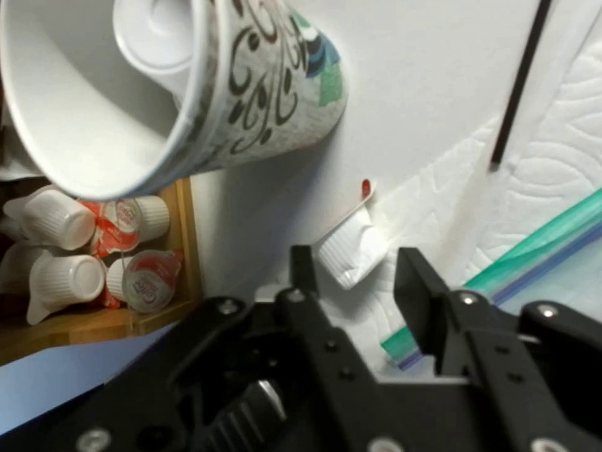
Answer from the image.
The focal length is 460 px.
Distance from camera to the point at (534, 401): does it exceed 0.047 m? yes
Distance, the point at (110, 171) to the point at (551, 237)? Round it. 0.17 m
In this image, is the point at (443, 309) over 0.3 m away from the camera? no
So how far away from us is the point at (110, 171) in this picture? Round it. I'd estimate 0.15 m.
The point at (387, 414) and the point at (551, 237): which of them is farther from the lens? The point at (551, 237), I'd say.
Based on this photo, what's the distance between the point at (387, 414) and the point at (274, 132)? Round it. About 0.11 m, straight-line.
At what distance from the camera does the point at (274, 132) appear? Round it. I'd say 0.16 m.
